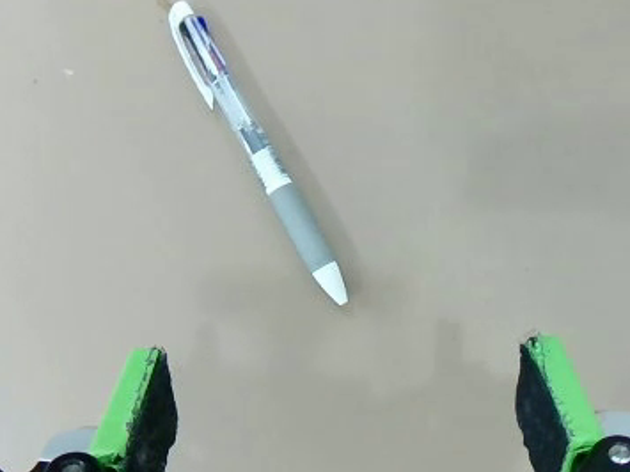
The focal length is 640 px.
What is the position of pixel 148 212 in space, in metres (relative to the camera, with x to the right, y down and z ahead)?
(-0.069, -0.009, 0.262)

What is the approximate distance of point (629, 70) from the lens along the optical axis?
0.233 meters

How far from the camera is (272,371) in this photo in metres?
0.252

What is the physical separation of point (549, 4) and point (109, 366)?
238 millimetres

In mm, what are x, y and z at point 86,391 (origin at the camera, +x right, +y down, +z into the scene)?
(-100, 69, 265)

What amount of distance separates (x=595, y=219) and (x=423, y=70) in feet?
0.295

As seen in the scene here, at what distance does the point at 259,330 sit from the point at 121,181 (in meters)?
0.086

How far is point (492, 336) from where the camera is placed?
0.239 metres

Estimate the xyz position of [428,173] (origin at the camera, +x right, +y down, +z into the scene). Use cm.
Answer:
(4.4, -2.4, 24.5)

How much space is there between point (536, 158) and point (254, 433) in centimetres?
15.6

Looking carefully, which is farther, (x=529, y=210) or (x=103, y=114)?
(x=103, y=114)

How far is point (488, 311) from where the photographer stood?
0.787 feet

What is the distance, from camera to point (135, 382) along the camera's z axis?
0.412 feet

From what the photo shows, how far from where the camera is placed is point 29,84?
274mm

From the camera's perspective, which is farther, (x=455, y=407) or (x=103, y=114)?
(x=103, y=114)

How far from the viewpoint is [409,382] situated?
0.244m

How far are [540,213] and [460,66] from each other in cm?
6.6

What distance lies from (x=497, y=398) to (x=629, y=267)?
73 millimetres

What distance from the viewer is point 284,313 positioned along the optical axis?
252 millimetres

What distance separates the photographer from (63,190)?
26.9 cm

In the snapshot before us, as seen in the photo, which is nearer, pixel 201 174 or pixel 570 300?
pixel 570 300
